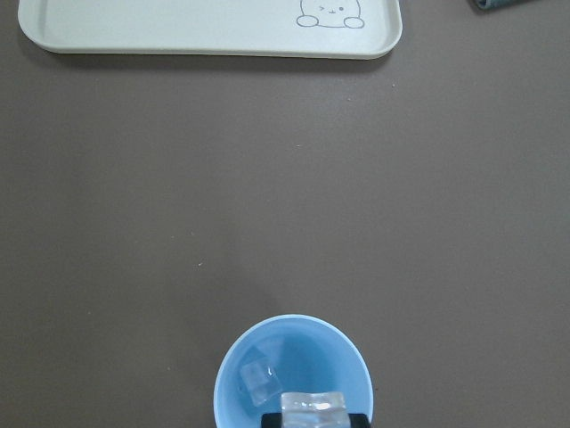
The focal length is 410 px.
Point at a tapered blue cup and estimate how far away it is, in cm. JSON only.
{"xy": [308, 353], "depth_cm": 26.4}
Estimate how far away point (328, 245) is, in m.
0.302
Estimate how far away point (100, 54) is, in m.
0.323
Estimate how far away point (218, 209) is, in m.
0.300
